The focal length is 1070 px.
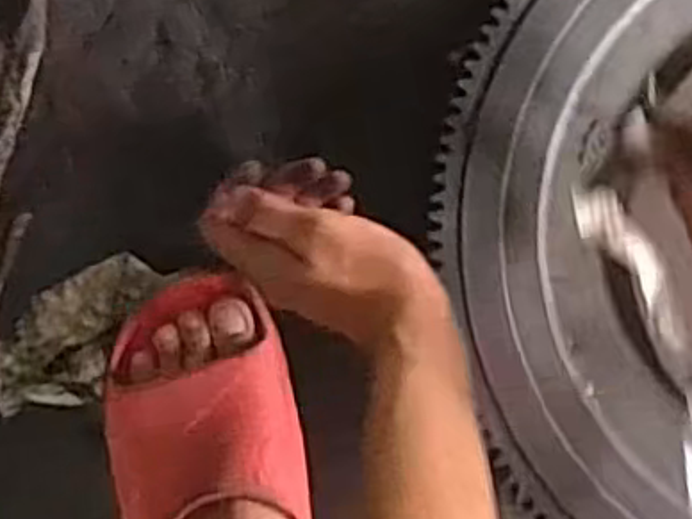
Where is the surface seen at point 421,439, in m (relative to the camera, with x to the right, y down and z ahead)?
(0.031, 0.076, 0.469)

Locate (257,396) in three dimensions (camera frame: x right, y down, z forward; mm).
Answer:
(-52, 77, 613)

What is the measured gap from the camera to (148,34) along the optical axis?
64.9 centimetres

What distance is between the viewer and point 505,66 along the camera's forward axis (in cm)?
60.5

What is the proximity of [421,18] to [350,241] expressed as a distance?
192 millimetres

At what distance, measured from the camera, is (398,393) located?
1.599 ft

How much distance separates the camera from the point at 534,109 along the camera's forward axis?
611mm

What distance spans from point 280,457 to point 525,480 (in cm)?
13.5

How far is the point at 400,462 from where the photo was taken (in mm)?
460

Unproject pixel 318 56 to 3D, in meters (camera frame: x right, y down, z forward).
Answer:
(-0.018, -0.127, 0.658)

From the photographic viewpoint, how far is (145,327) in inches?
24.94

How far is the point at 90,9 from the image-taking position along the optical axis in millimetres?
640

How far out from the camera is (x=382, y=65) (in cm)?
65.7

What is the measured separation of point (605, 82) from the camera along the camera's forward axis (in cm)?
61.5

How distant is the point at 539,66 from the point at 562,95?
0.021m

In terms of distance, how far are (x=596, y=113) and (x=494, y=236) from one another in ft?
0.298

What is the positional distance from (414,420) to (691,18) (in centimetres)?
29.8

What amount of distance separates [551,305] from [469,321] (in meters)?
0.047
